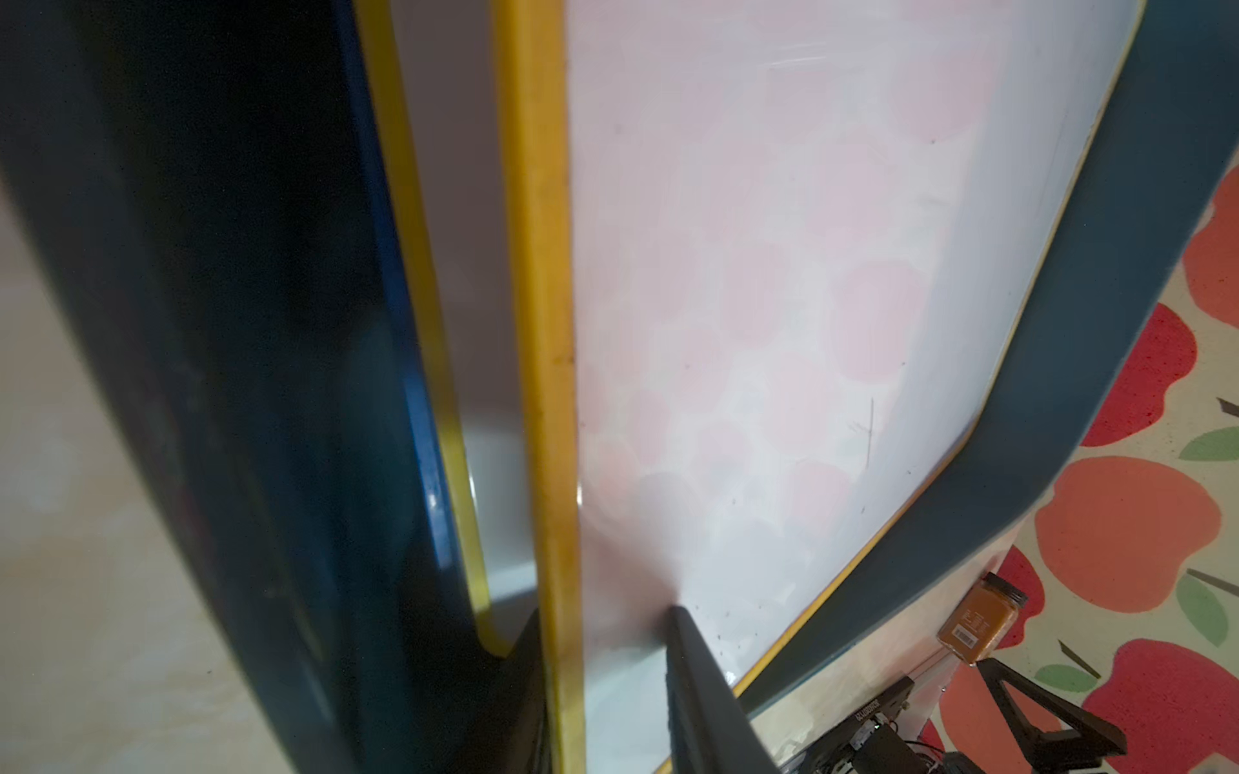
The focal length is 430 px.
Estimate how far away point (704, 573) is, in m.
0.10
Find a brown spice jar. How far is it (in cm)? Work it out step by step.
Location: (974, 630)
Edge pixels: (955, 654), (1009, 582)
Span in the image = √((1009 − 955)² + (654 − 582)²) = 90 px
True span ≈ 10.6 cm
Depth = focal length × true span ÷ span in the image = 430 × 10.6 ÷ 90 = 50.6 cm
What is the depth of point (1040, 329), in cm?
20.4
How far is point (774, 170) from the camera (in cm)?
6.7
